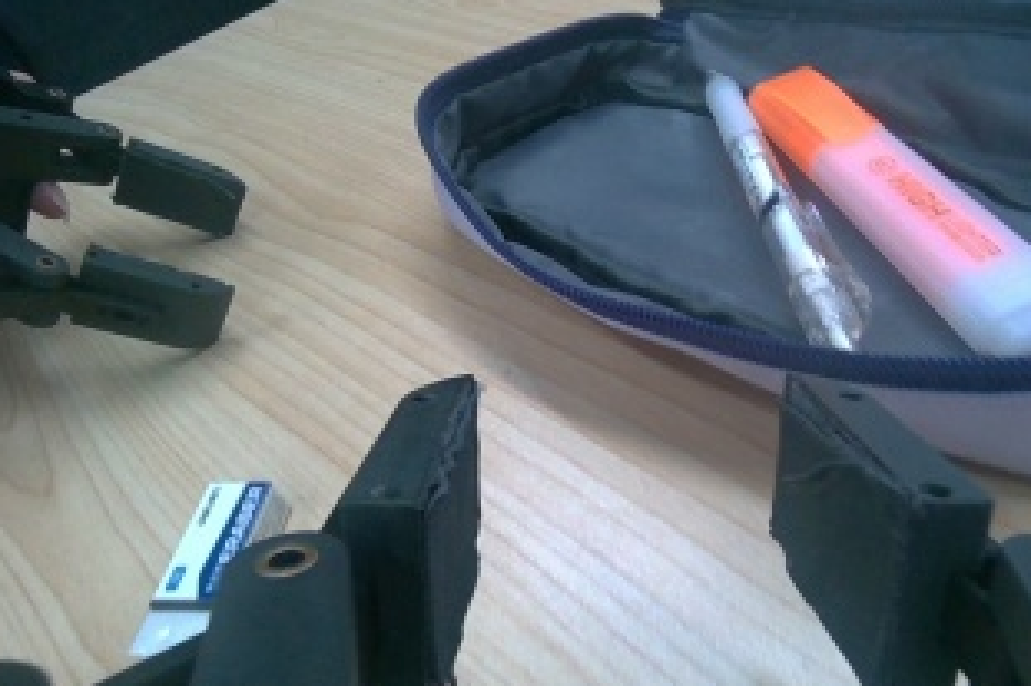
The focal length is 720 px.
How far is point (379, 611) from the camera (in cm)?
7.3
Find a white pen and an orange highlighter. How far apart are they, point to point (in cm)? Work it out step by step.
White pen: pixel (827, 289), depth: about 16.5 cm
Orange highlighter: pixel (996, 289), depth: about 15.9 cm
Offset across the image: about 3.6 cm
Depth offset = 16.5 - 15.9 = 0.6 cm
Straight-line distance = sqrt(offset across the image^2 + depth offset^2) = sqrt(3.6^2 + 0.6^2) = 3.6 cm
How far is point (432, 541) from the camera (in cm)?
7.3
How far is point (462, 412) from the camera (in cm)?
9.2
